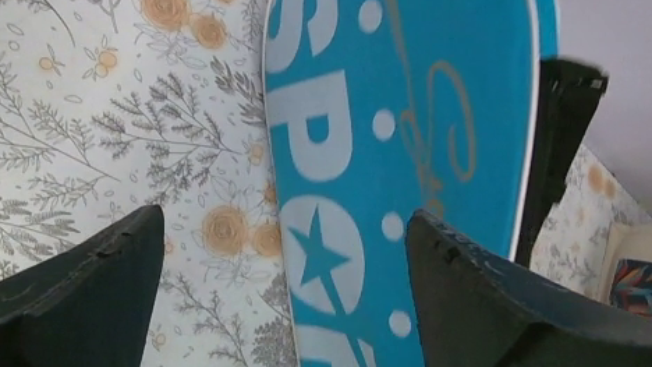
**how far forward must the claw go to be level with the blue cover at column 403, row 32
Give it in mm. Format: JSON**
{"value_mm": 183}

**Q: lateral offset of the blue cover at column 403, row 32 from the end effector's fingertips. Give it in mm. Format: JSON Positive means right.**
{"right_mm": 69}

